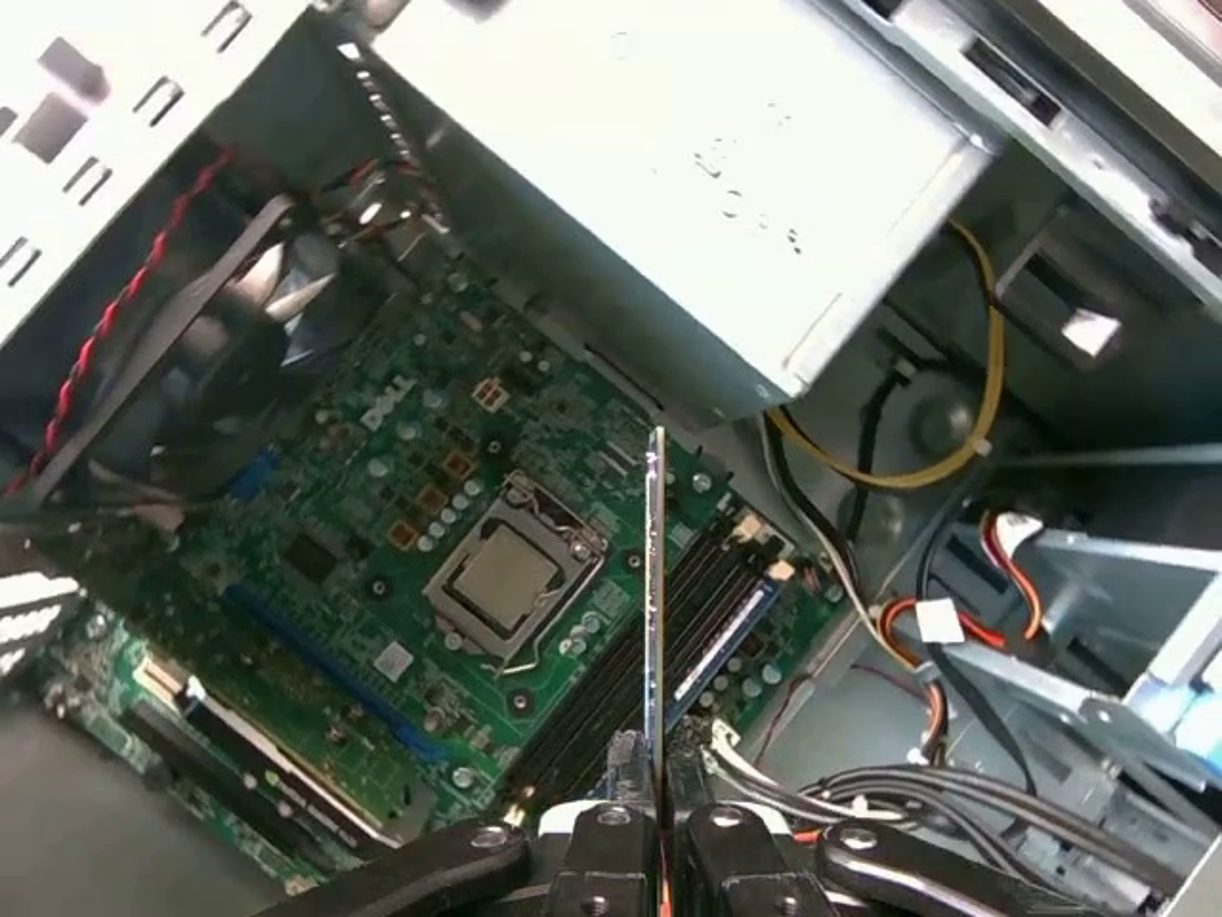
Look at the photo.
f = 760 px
**Question:** How far from the camera would you say the CPU socket at (527, 558) is? Tell me briefly.
**Answer:** 30.9 cm.

**Question:** What would you say the width of the CPU socket at (527, 558) is? Answer in a sentence.
**Answer:** It measures about 5.0 cm.

